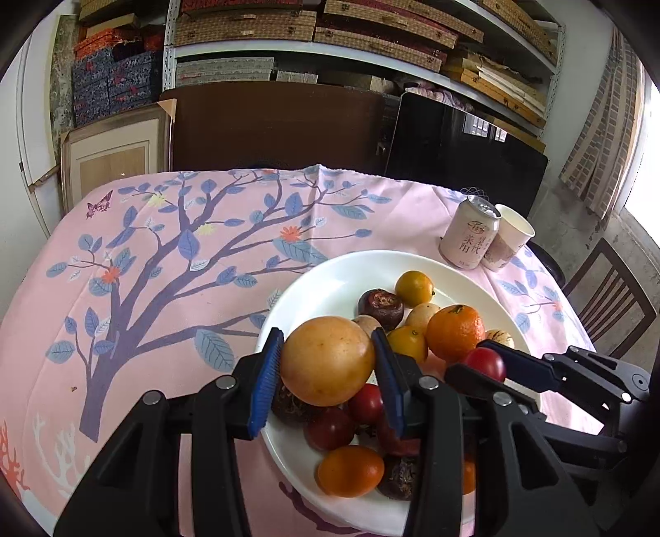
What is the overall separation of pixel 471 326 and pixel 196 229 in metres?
0.312

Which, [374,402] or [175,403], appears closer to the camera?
[175,403]

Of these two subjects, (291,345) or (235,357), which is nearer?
(291,345)

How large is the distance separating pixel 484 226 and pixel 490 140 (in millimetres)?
949

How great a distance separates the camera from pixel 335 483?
0.101 metres

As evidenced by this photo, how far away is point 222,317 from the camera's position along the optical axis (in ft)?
0.692

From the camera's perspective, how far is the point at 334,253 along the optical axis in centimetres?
29.5

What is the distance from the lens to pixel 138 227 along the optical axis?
27.0 cm

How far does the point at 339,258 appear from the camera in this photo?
0.237 meters

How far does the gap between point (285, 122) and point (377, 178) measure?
58.4 cm

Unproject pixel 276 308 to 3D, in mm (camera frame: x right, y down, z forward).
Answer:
(-37, 27, 186)

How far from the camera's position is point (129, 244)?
0.248 meters

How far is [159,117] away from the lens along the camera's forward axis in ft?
2.190

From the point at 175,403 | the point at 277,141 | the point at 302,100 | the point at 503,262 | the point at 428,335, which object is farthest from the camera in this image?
the point at 277,141

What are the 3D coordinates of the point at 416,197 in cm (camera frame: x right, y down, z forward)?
(16.7, -13.9, 43.8)

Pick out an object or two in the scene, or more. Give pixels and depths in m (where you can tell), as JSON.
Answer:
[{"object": "large yellow-orange fruit", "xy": [327, 359], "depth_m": 0.098}, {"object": "white plate", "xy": [325, 289], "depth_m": 0.224}, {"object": "pink tree-print tablecloth", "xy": [164, 269], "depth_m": 0.233}, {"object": "chair", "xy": [614, 302]}]

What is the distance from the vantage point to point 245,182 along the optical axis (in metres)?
0.375

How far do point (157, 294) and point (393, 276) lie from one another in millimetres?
240
